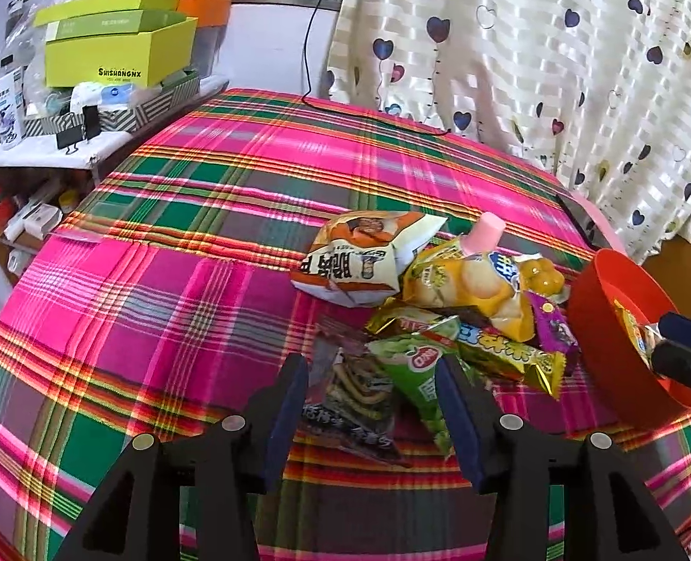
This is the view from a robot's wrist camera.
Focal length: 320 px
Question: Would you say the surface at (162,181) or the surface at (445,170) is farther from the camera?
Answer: The surface at (445,170)

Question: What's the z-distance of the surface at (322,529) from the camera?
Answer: About 0.116 m

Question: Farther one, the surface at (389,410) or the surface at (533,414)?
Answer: The surface at (533,414)

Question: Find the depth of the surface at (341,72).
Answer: About 0.592 m

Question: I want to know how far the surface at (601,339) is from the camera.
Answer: About 0.200 m

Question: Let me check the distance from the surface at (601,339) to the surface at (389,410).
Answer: About 0.203 m

